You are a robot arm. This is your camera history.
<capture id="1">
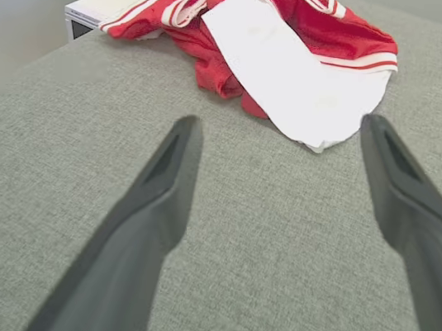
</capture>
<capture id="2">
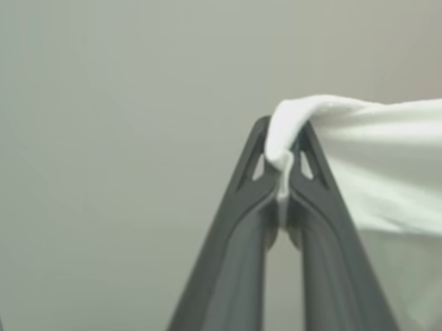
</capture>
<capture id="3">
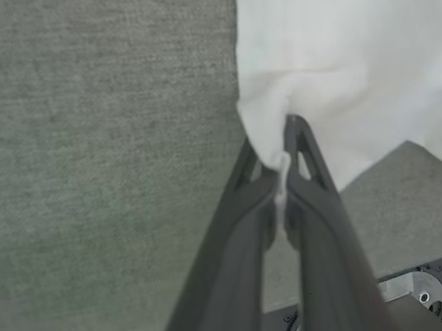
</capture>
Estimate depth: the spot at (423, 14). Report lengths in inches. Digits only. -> 4.1
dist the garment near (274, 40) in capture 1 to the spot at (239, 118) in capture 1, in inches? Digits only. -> 2.4
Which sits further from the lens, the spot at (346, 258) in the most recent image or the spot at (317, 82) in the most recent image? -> spot at (317, 82) in the most recent image
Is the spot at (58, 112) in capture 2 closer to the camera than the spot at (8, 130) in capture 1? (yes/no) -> no
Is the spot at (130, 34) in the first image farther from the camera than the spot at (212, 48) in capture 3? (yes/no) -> yes
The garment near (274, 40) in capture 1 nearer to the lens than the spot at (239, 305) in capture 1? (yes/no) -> no
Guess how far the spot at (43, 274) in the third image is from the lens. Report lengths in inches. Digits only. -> 4.7
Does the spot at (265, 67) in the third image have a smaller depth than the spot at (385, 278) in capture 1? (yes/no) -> yes
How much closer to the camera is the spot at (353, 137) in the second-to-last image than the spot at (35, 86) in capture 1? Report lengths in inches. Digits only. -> 7.5
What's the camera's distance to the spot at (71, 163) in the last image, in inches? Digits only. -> 4.2
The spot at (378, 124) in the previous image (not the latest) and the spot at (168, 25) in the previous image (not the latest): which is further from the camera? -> spot at (168, 25) in the previous image (not the latest)
